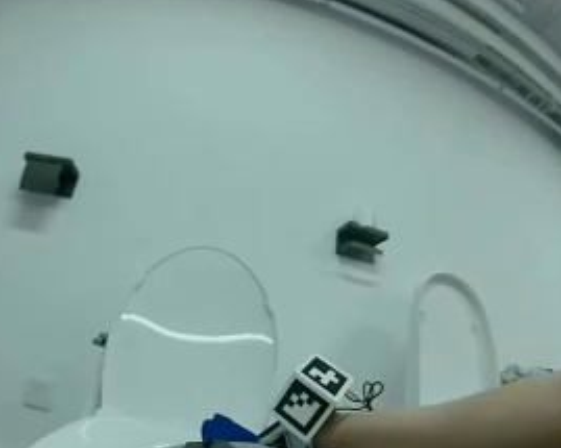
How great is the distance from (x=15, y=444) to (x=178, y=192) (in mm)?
999

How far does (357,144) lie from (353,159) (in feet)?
0.290

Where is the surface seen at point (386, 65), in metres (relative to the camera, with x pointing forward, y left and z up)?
(1.750, -0.606, 0.876)

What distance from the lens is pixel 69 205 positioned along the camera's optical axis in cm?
90.6

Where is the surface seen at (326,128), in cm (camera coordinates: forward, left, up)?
(139.2, -20.1, 40.9)

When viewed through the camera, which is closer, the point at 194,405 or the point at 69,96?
the point at 194,405

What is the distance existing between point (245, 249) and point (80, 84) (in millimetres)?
950

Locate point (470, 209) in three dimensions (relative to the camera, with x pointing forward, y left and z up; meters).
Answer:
(1.553, -0.939, 0.095)

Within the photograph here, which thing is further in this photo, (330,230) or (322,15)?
(322,15)

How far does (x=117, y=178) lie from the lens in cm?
99.8

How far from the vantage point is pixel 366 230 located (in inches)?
45.28

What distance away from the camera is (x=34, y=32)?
1132mm

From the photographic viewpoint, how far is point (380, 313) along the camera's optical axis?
115.9 cm

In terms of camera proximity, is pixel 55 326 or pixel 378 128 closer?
pixel 55 326

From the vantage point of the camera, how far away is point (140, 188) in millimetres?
1013

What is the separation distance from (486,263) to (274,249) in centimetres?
109.2

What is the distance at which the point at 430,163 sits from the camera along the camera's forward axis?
5.106ft

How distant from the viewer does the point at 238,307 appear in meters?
0.668

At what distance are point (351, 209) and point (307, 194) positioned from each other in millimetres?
187

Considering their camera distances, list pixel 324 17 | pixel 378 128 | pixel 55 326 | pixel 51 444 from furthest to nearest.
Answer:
pixel 324 17 → pixel 378 128 → pixel 55 326 → pixel 51 444

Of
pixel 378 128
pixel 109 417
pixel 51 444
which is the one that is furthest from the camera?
pixel 378 128

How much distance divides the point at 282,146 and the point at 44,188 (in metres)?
0.877

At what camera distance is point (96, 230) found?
2.979 ft
